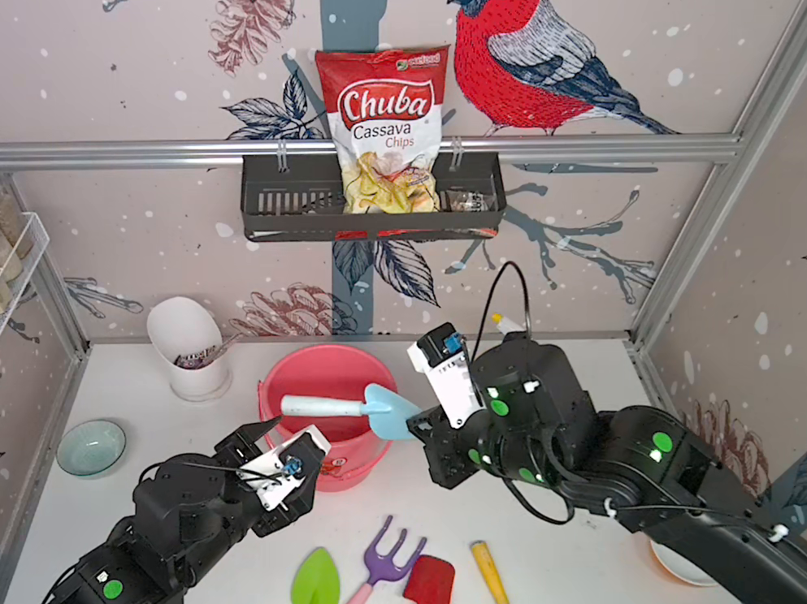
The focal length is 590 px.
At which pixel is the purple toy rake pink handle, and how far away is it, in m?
(377, 570), 0.913 m
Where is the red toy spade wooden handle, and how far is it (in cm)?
(429, 585), 87.3 cm
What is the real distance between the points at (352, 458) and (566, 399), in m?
0.501
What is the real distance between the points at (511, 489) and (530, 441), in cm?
11.4
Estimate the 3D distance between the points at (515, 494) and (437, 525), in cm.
41.8
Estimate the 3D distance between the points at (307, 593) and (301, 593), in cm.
1.0
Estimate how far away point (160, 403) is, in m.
1.136
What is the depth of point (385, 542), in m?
0.947
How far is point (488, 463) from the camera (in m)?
0.528
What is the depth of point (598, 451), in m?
0.440
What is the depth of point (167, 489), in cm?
47.9
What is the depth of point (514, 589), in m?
0.899
